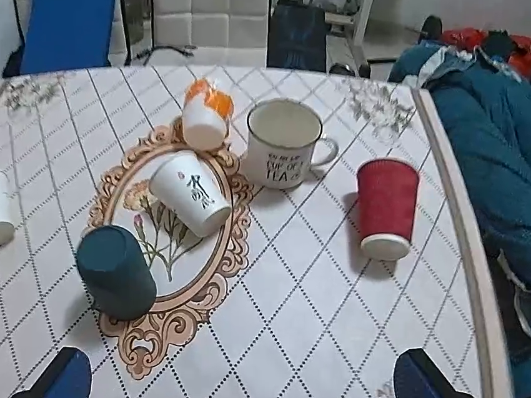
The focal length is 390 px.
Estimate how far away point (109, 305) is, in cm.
37.5
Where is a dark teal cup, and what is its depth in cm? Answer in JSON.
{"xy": [114, 270], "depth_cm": 33.0}
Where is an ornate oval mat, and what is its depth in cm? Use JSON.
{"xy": [182, 257], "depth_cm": 45.3}
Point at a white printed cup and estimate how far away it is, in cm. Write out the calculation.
Pixel: (191, 192)
Opposite edges: (161, 161), (225, 221)
Apparent size = sqrt((225 - 161)**2 + (221 - 161)**2) = 88 px
True size ~ 10.3 cm
Distance from the camera = focal length * true size / apparent size = 390 * 10.3 / 88 = 45.6 cm
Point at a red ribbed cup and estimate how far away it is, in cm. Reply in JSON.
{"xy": [386, 210], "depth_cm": 42.4}
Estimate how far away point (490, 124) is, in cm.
120.5
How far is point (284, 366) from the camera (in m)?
0.39
